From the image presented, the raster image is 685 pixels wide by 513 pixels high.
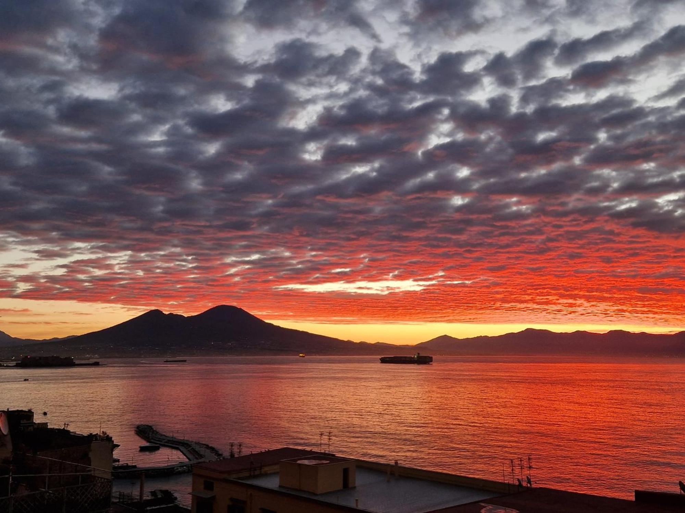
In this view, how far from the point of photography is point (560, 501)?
82.7 ft

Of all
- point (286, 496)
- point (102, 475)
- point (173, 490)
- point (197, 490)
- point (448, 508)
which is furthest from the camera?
point (173, 490)

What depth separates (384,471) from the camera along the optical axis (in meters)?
37.3

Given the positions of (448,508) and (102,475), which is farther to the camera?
(102,475)

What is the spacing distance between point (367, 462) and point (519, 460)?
157ft

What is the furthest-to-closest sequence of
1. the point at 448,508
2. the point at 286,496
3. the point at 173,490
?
the point at 173,490 > the point at 286,496 > the point at 448,508

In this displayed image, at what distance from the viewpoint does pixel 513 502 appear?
82.4ft

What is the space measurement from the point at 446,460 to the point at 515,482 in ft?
49.8

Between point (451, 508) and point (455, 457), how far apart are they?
5923 centimetres

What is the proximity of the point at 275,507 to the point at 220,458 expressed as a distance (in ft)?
166

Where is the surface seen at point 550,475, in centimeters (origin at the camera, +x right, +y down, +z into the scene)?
(2551, 2698, 7038)

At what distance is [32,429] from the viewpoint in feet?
146

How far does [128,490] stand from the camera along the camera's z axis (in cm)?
6106

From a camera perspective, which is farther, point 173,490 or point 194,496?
point 173,490

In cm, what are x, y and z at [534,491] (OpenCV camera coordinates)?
(925, 1133, 2761)

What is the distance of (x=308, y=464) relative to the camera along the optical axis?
3155 centimetres

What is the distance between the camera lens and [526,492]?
27.1 meters

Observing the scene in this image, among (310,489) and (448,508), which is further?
(310,489)

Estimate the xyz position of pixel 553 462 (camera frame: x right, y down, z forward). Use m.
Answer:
(29.04, 28.47, 78.94)

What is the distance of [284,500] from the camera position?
2962 centimetres

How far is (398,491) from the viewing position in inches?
1308

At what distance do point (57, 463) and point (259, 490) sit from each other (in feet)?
46.9

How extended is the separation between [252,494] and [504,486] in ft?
45.8
